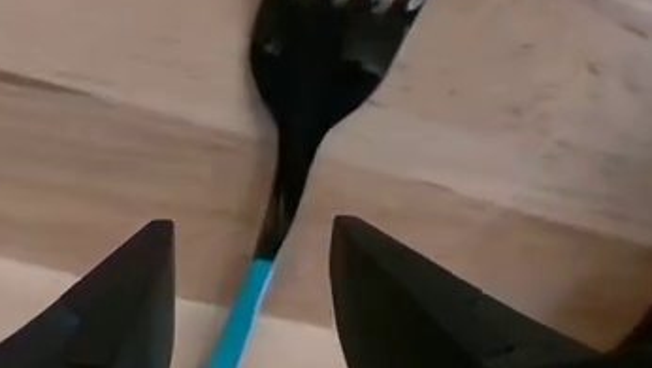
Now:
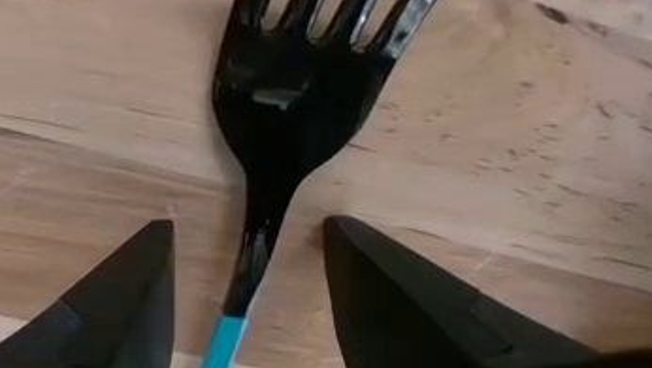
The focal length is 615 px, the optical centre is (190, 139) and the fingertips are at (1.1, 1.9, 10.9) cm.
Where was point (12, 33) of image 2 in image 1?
out of view
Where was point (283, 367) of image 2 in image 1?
[306, 318]
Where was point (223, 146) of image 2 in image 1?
[258, 101]
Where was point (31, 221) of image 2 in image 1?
[74, 174]
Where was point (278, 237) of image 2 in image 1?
[304, 190]
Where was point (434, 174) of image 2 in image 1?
[443, 129]
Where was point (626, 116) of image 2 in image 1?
[614, 75]
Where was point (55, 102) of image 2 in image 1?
[104, 60]
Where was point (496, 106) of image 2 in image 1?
[499, 66]
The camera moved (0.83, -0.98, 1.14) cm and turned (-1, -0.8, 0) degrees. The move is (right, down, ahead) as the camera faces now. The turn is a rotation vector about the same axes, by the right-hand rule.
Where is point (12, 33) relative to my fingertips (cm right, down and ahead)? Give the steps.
Match in image 1: out of view, so can't triangulate
Depth by eye ≈ 9.1 cm
Right of the camera = (x − centre x) × depth ÷ focal length = (12 − 190) × 9.1 ÷ 615 = -2.6 cm
Down from the camera = (y − centre y) × depth ÷ focal length = (33 − 139) × 9.1 ÷ 615 = -1.6 cm
From the fingertips = (right, down, depth) − fingertips = (-2.6, -1.6, 9.1) − (1.1, 1.9, 10.9) = (-3.7, -3.5, -1.8) cm
Between the fingers? no
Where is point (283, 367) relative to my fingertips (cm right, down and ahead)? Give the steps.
Match in image 1: (306, 318)
Lens distortion: small
With the camera's turn undone = (306, 318) rotated by (1, 0.8, 0) degrees = (314, 307)
Shift in y = 307 − 367 = -60 px
Pixels from centre = 307 − 139 = 168 px
Depth = (focal length × move down − pixels from centre × move ahead) ÷ shift = (615 × (-0.98) − 168 × 1.14) ÷ (-60) = (-602.7 − 191.52) ÷ (-60) = -794.22 ÷ (-60) = 13.2 cm
Right of the camera = (x − centre x) × depth ÷ focal length = (283 − 190) × 13.2 ÷ 615 = 2.0 cm
Down from the camera = (y − centre y) × depth ÷ focal length = (367 − 139) × 13.2 ÷ 615 = 4.9 cm
From the fingertips = (right, down, depth) − fingertips = (2.0, 4.9, 13.2) − (1.1, 1.9, 10.9) = (0.9, 3.0, 2.3) cm
Between the fingers? no
